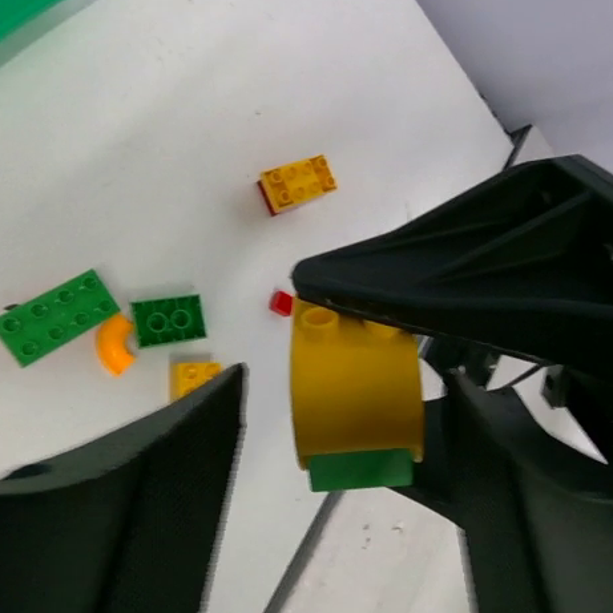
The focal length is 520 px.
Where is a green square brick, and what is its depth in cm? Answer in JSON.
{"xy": [169, 321], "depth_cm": 35.5}
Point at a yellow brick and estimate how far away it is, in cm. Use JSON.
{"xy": [298, 184], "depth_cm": 41.2}
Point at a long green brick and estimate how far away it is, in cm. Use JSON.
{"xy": [55, 317], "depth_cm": 30.5}
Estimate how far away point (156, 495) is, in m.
0.088
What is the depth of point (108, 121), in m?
0.364
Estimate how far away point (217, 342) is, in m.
0.394
